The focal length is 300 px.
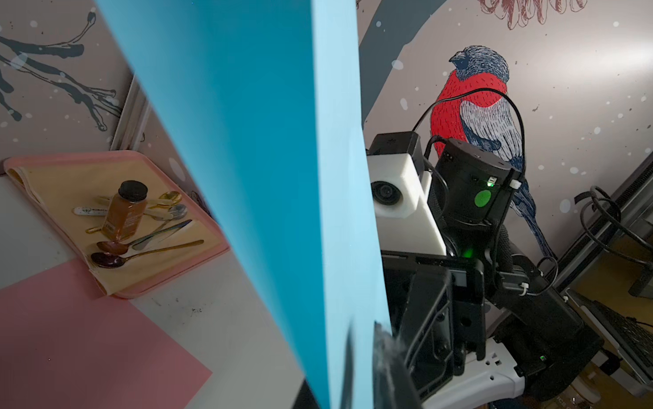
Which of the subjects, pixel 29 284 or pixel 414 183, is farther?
pixel 29 284

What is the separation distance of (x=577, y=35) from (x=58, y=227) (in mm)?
988

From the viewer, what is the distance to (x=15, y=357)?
1.404ft

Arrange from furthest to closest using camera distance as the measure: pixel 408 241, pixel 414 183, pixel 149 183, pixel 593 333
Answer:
pixel 149 183 → pixel 593 333 → pixel 408 241 → pixel 414 183

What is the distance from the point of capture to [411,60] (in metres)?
0.584

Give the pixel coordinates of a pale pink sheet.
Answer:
(45, 353)

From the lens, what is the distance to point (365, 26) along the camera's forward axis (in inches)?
23.21

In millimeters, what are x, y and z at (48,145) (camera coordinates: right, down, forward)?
(-594, -123, 696)

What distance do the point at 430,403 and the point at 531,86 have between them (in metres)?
0.541

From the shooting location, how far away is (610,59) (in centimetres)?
48.3

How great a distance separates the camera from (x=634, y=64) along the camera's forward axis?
47.4 centimetres

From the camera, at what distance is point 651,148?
504 mm

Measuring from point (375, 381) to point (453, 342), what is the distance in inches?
5.24

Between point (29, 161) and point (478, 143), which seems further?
point (29, 161)

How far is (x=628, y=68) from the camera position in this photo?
0.479 m

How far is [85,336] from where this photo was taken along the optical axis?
0.482m

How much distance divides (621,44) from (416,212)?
0.627 m

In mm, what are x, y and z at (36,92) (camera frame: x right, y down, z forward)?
(-560, -206, 621)
